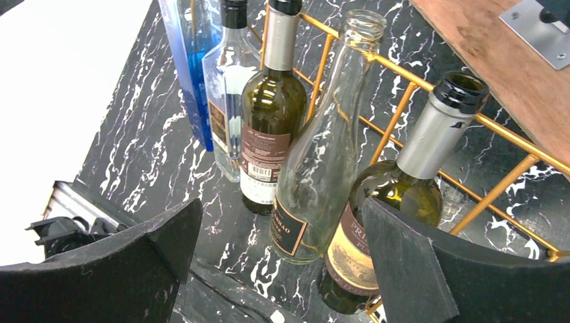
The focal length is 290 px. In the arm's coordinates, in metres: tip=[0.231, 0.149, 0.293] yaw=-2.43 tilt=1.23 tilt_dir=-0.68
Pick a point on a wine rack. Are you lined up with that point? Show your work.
Wine rack: pixel (537, 155)
Going straight down, the gripper lands at: (340, 223)
Error right in the picture ≈ 0.133 m
Error up in the picture ≈ 0.024 m
Picture right, in the arm's axes = (cos(yaw), sin(yaw)) = (cos(-2.43), sin(-2.43)) = (-0.757, -0.653)
Picture up, in the arm's axes = (-sin(yaw), cos(yaw)) = (0.653, -0.757)
Move = error right × picture right + error up × picture up = 0.133 × (-0.757, -0.653) + 0.024 × (0.653, -0.757) = (-0.085, -0.105) m
New position = tip + move = (0.231, 0.149) + (-0.085, -0.105) = (0.146, 0.044) m
Length of the move = √((-0.085)² + (-0.105)²) = 0.135 m
Lined up (within 0.02 m)? 0.135 ≥ 0.02, so no
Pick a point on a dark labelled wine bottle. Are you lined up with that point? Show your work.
Dark labelled wine bottle: pixel (273, 97)
Going straight down, the gripper lands at: (340, 223)
Error right in the picture ≈ -0.051 m
Error up in the picture ≈ 0.126 m
Picture right, in the arm's axes = (cos(yaw), sin(yaw)) = (cos(-2.43), sin(-2.43)) = (-0.757, -0.653)
Picture up, in the arm's axes = (-sin(yaw), cos(yaw)) = (0.653, -0.757)
Move = error right × picture right + error up × picture up = -0.051 × (-0.757, -0.653) + 0.126 × (0.653, -0.757) = (0.121, -0.062) m
New position = tip + move = (0.231, 0.149) + (0.121, -0.062) = (0.352, 0.087) m
Length of the move = √(0.121² + (-0.062)²) = 0.136 m
Lined up (within 0.02 m)? 0.136 ≥ 0.02, so no
